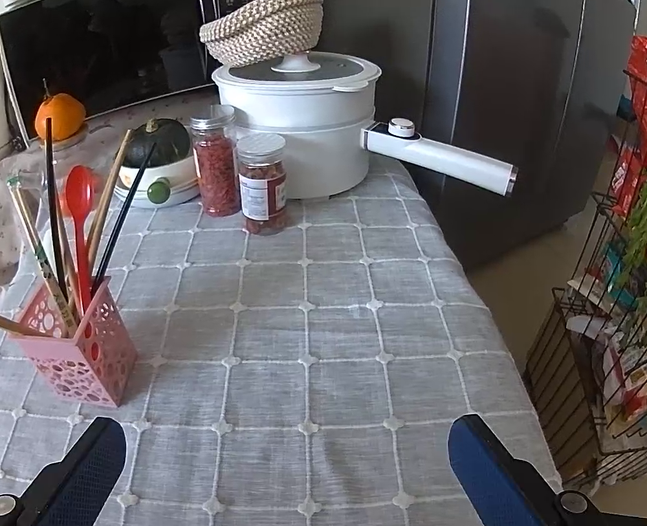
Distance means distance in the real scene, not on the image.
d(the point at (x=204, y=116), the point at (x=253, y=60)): 0.103 metres
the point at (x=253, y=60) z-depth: 0.469 metres
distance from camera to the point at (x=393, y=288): 0.434 metres
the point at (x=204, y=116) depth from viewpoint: 0.455 metres
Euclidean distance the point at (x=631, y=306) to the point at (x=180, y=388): 0.510 metres
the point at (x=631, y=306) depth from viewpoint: 0.374 metres
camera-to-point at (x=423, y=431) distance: 0.304 metres
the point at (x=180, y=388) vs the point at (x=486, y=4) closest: the point at (x=180, y=388)
